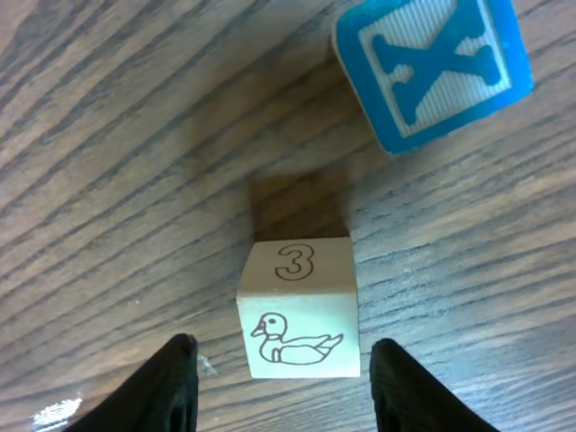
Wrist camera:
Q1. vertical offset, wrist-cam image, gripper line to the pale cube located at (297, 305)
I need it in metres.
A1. up 0.010

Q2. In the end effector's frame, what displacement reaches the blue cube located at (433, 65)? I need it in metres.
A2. right 0.026, up 0.066, forward 0.006

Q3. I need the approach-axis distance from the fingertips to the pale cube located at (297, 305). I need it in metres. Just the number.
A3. 0.007

